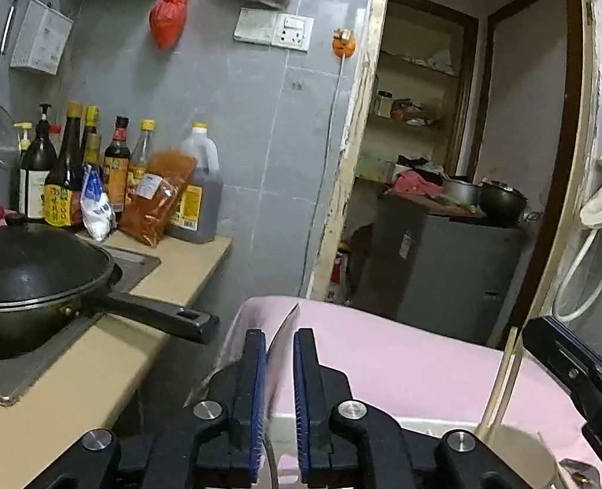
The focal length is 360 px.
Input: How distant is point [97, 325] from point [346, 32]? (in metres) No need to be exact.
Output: 0.75 m
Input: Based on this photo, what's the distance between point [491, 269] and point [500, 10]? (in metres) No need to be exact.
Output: 1.52 m
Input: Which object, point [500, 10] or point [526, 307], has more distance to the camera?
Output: point [500, 10]
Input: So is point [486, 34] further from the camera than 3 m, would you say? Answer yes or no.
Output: no
